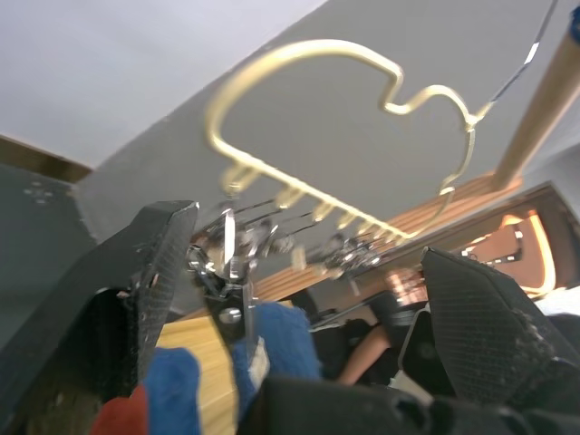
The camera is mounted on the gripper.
- How far is the spot at pixel (148, 318) from me, looking through this camera?
- 6.9 centimetres
- What is the distance between the camera and the spot at pixel (504, 291)?
- 7.5 centimetres
- how far away is the spot at pixel (148, 318) from the spot at pixel (504, 291)
- 7.3 centimetres
- Based on this photo, what's the distance between the spot at pixel (497, 365) and the spot at pixel (489, 369)?
- 0.2 centimetres
- Less than 4 centimetres between the lens and the spot at pixel (158, 326)? Return a boolean.
- false
- Let me know the depth of the spot at pixel (497, 365).
- 7.0 centimetres
- Is the gap between the camera and the spot at pixel (487, 275) smaller than 20 centimetres? Return a boolean.
- true
- In the actual world, the spot at pixel (158, 326) is how far from the spot at pixel (483, 282)?
- 7.2 centimetres
